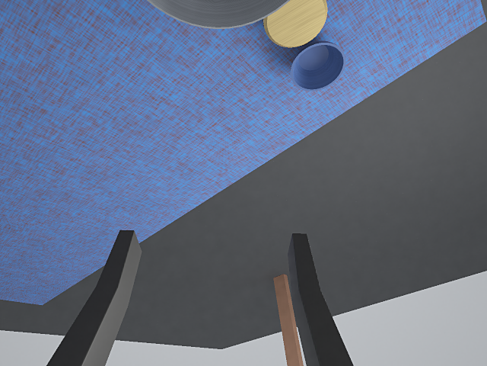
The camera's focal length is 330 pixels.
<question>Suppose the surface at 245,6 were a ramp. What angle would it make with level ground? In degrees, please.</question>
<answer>83</answer>
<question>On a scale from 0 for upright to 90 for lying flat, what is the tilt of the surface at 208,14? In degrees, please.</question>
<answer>5</answer>
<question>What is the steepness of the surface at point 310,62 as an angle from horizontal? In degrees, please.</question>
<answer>0</answer>
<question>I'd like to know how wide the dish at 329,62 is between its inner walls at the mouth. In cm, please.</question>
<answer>8</answer>
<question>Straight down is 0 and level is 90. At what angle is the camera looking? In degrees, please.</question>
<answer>54</answer>
